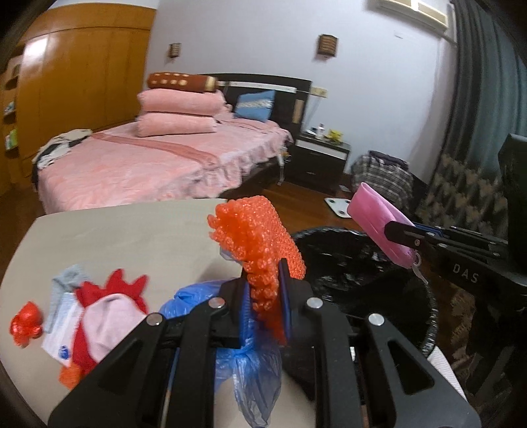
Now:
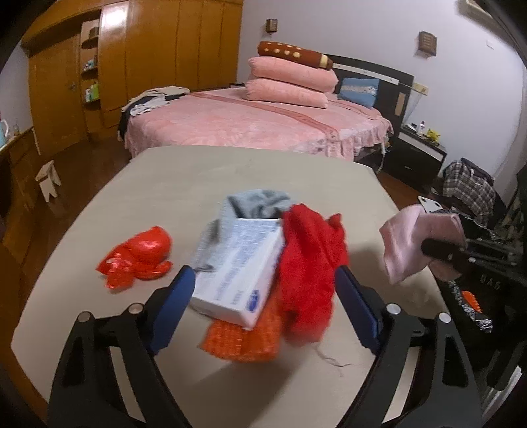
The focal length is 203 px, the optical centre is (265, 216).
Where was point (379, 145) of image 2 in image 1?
[276, 157]
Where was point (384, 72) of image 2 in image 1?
[280, 82]
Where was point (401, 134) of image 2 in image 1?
[298, 141]
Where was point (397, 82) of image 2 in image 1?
[294, 90]
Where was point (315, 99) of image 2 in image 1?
[203, 125]
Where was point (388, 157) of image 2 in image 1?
[288, 167]
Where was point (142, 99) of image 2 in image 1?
[49, 149]
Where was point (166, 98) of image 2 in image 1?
[70, 144]
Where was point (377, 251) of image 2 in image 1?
hidden
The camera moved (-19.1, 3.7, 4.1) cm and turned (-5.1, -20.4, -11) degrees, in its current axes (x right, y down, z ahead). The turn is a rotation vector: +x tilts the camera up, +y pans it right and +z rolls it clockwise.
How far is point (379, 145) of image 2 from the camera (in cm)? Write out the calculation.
In image 1: (276, 157)
Lens distortion: too large to triangulate
Depth ≈ 140.2 cm
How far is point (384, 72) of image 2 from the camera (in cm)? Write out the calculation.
In image 1: (280, 82)
Lens distortion: too large to triangulate
Depth ≈ 140.5 cm
